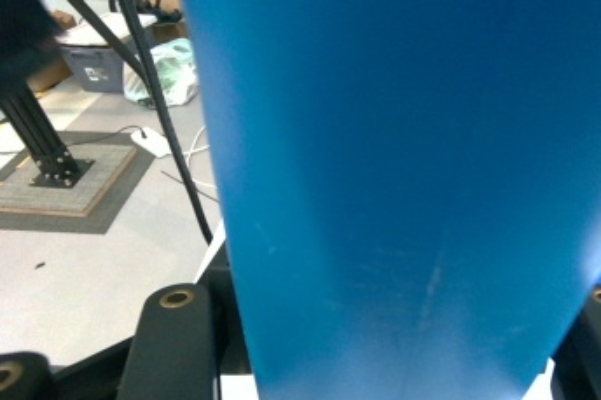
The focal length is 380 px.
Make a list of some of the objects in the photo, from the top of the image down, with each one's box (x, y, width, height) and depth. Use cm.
clear plastic bag: [124, 38, 73, 70]; 249.8 cm
white power strip: [131, 128, 40, 31]; 195.2 cm

